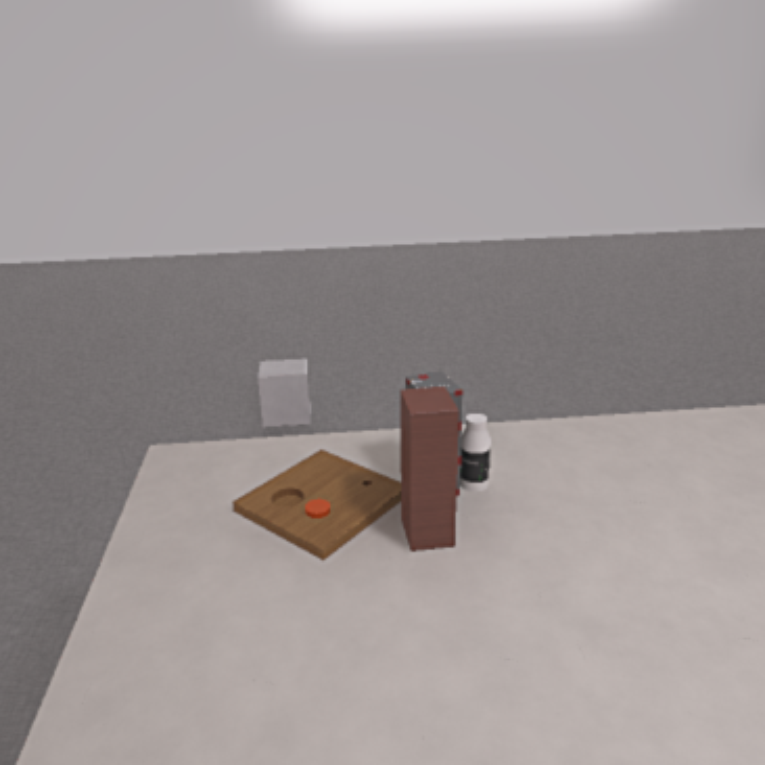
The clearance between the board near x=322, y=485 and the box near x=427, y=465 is 2.7 cm.
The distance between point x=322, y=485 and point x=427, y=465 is 22.1 cm.
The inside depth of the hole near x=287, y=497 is 1.3 cm.
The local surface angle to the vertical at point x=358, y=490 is 89 deg.
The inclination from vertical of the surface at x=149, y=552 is 90 deg.
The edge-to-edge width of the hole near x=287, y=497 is 4.8 cm.
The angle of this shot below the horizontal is 24 deg.
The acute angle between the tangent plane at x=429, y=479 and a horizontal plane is 90 deg.
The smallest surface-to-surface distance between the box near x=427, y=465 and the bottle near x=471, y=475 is 7.5 cm.
